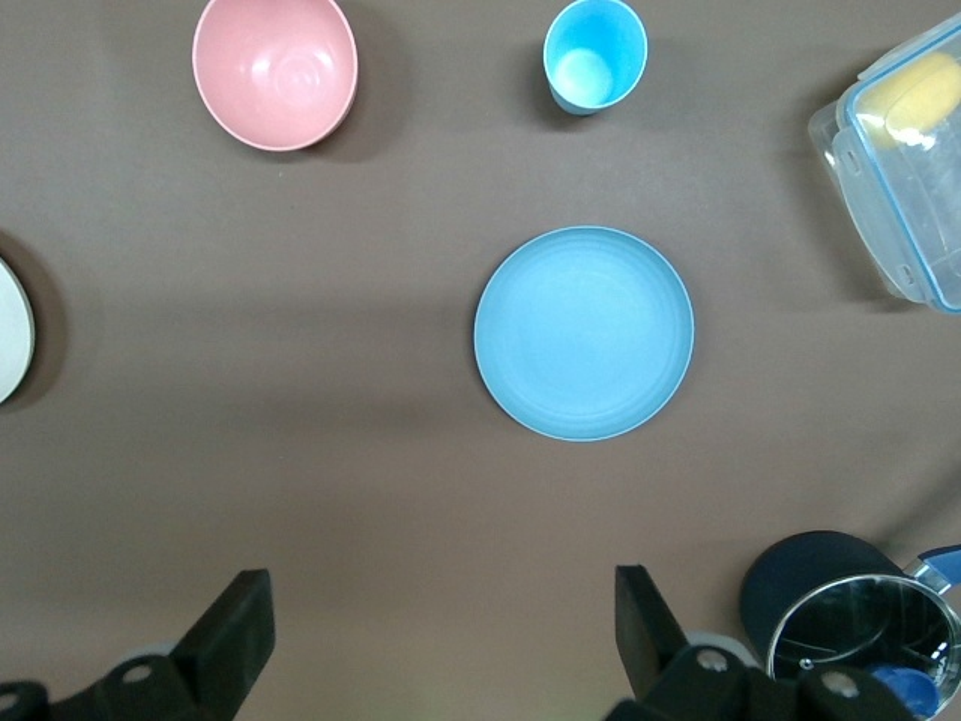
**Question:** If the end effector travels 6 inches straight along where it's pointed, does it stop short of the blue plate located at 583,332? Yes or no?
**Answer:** Yes.

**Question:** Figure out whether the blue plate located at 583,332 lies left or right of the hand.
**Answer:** Right.

